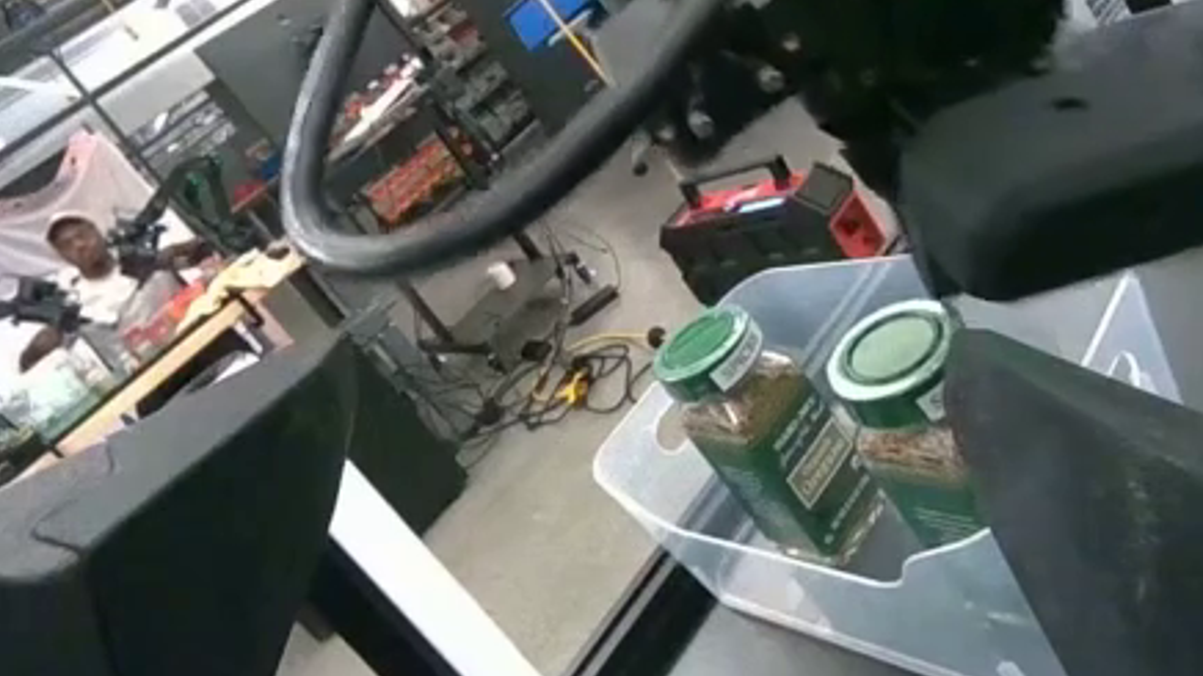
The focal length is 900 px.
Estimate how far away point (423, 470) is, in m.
2.627
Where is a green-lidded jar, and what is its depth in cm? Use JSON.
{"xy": [771, 434], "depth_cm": 34.3}
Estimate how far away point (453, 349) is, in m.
3.513
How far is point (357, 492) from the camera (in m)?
1.289
